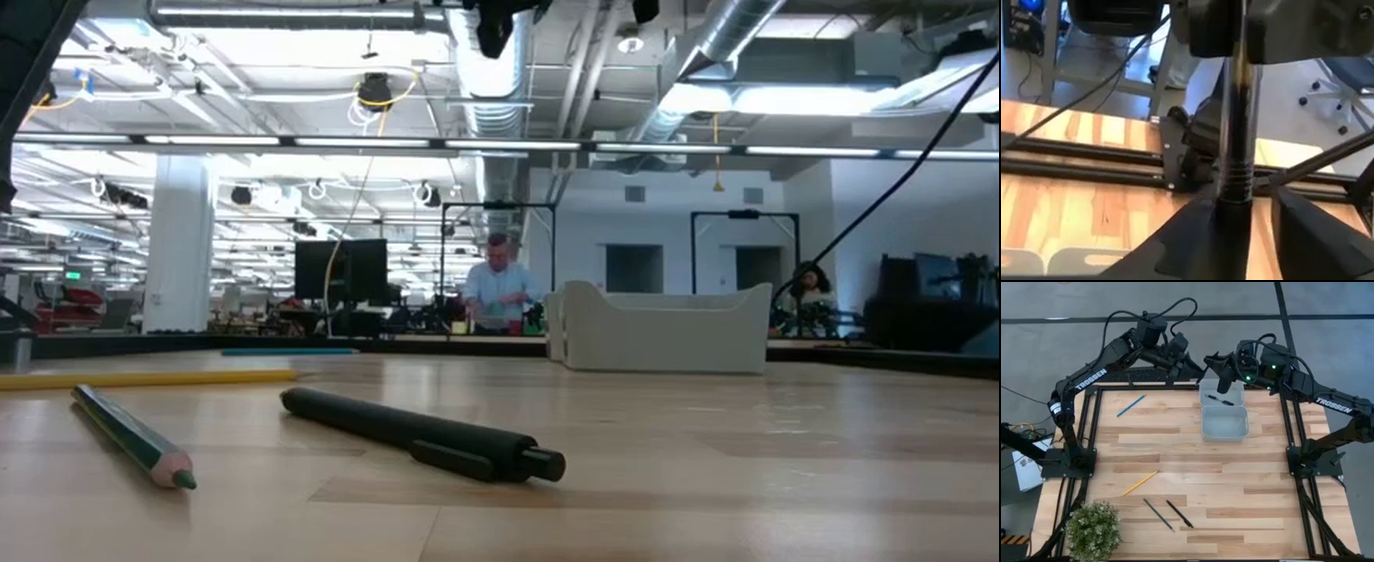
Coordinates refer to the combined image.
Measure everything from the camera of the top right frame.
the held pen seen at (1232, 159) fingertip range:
2 centimetres
